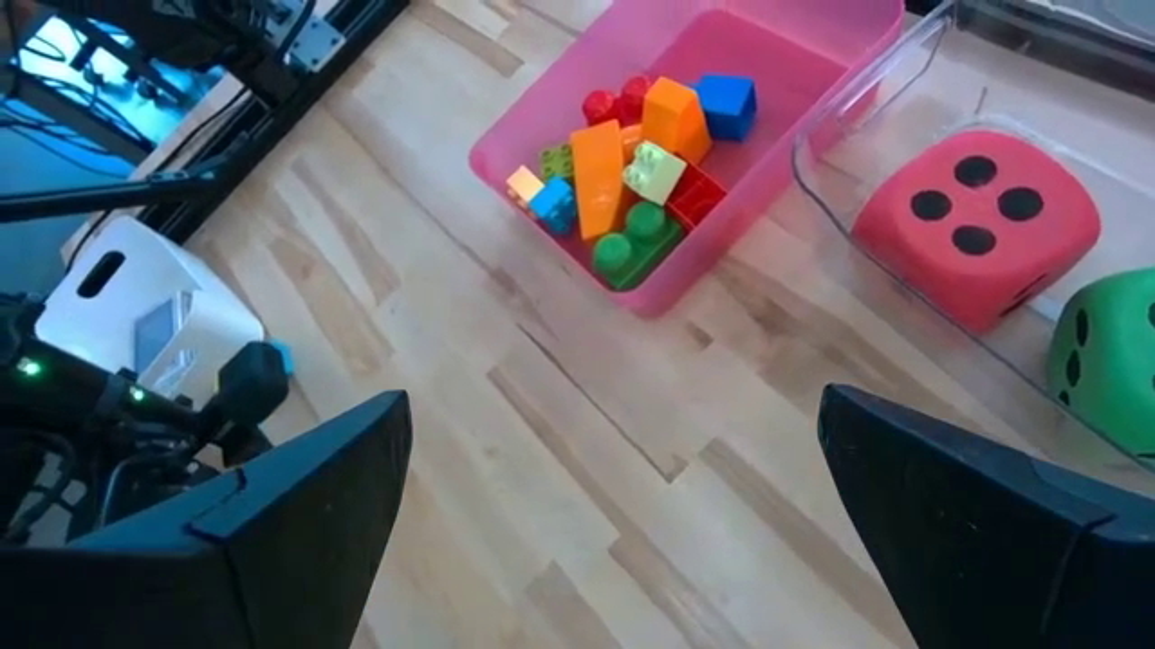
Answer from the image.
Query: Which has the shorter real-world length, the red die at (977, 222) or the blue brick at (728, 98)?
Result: the blue brick
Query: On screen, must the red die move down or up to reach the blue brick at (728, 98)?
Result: up
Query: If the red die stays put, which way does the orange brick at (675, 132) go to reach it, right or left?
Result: right
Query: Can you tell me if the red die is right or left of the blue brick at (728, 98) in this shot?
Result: right
